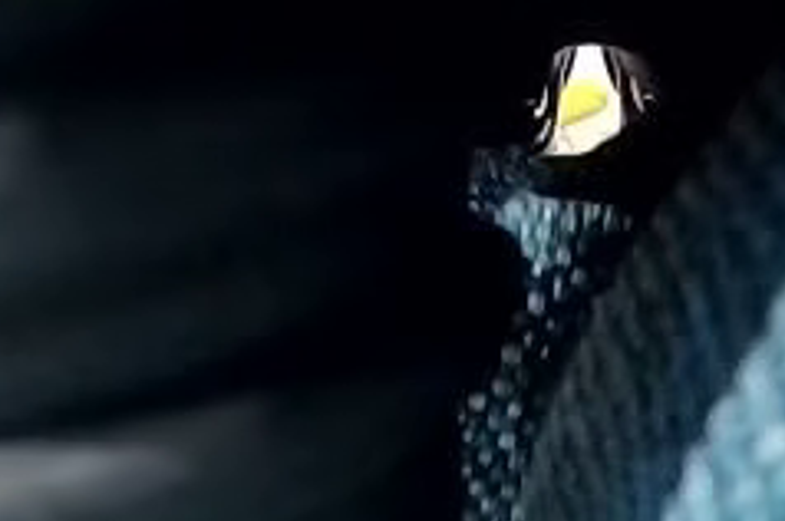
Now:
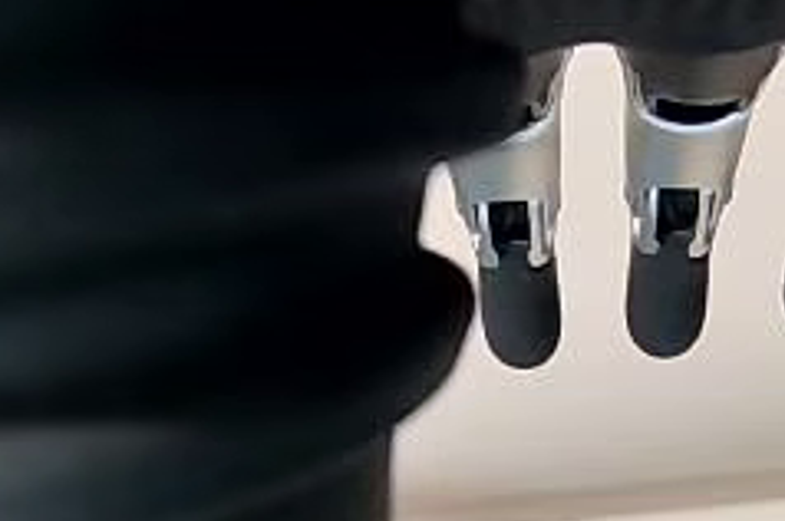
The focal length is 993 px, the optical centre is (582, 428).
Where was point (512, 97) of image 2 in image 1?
on the gripper
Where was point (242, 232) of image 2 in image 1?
on the gripper
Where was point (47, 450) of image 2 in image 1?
on the gripper
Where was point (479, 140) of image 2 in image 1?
on the gripper
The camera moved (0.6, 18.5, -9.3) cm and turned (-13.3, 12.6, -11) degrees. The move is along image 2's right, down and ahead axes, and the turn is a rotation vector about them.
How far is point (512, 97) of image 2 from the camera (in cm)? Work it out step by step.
Match in image 1: it moves with the camera, so can't triangulate
Depth by eye ≈ 6.8 cm
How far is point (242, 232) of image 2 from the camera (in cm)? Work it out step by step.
Match in image 1: it moves with the camera, so can't triangulate
Depth by eye ≈ 5.3 cm
